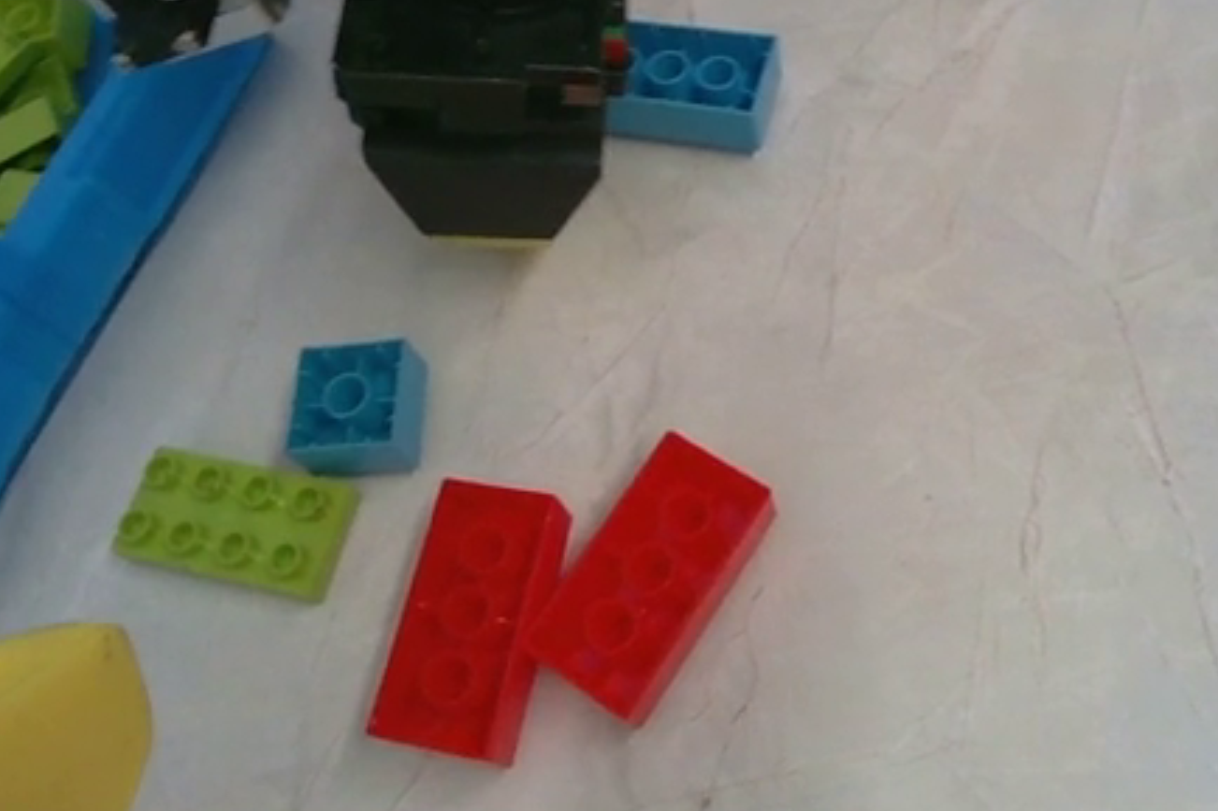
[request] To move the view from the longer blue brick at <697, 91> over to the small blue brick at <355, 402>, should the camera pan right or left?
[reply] left
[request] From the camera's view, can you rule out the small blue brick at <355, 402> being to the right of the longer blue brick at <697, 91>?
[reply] yes
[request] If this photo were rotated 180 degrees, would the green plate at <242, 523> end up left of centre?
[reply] no
